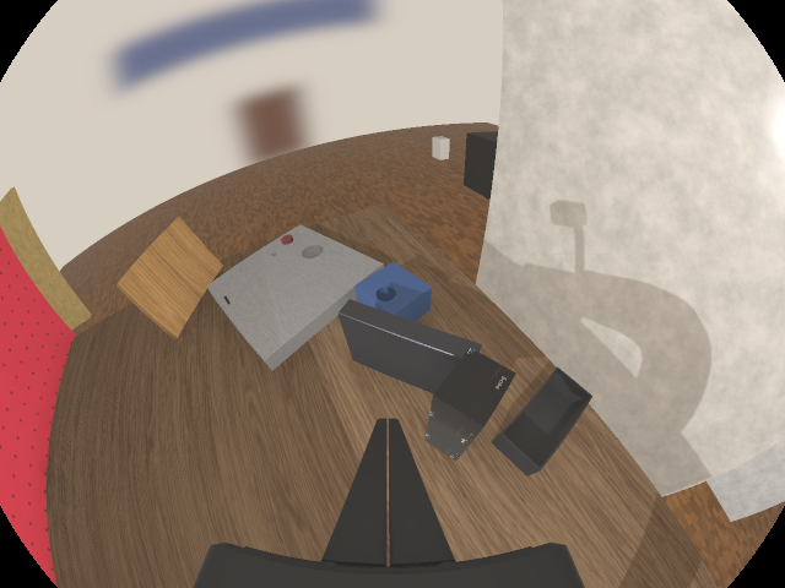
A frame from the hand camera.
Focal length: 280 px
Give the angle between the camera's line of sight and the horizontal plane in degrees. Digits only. 45
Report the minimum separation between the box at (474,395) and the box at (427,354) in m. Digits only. 0.008
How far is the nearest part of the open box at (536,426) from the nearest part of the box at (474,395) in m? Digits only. 0.019
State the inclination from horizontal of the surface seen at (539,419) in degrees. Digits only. 0
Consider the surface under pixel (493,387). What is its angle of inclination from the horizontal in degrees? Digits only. 0
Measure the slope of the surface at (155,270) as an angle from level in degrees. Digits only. 66
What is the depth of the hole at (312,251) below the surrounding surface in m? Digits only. 0.022
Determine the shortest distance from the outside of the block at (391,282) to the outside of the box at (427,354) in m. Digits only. 0.030
